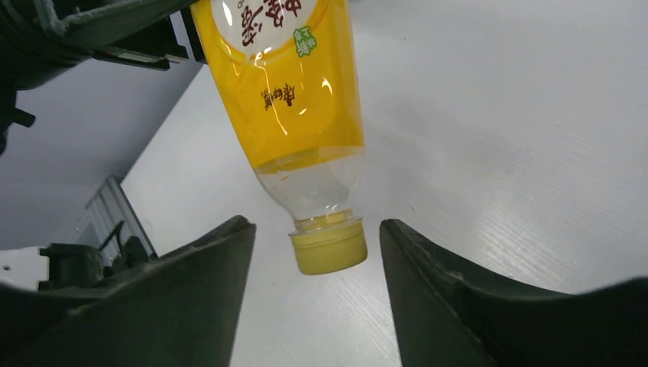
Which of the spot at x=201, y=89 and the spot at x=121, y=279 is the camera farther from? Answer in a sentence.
The farther one is the spot at x=201, y=89.
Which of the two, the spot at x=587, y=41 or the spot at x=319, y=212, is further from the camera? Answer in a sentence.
The spot at x=587, y=41, it's more distant.
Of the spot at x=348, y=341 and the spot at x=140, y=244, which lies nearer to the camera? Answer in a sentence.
The spot at x=348, y=341 is nearer the lens.
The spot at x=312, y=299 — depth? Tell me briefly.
About 37.3 centimetres from the camera.
